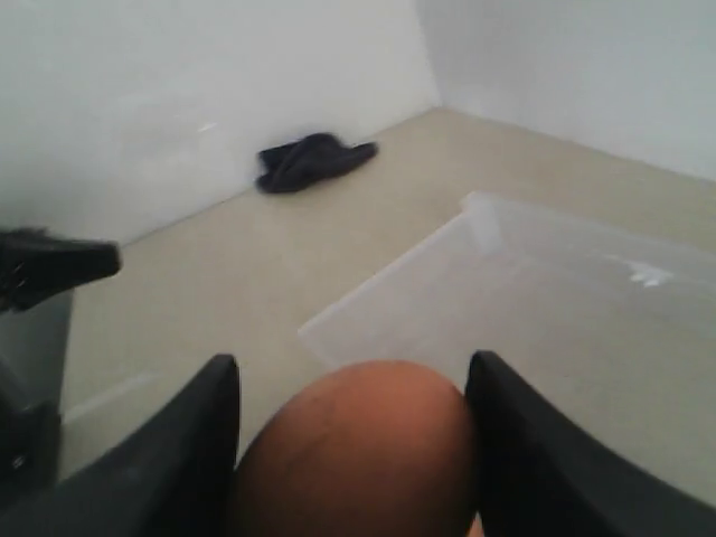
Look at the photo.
Q: What's the camera's distance to point (697, 22)?
A: About 47.8 centimeters
Q: Estimate the distance that separates point (543, 22) and point (461, 383).
A: About 44.7 centimeters
Q: How far is point (461, 383) from me, looking through this camera?
A: About 43.5 centimeters
Q: Find the depth of point (702, 119).
A: About 52.4 centimeters
Q: distance from camera to point (543, 22)?
A: About 64.9 centimeters
Q: Could you estimate how far point (457, 454) is from the camera?
A: About 9.4 centimeters
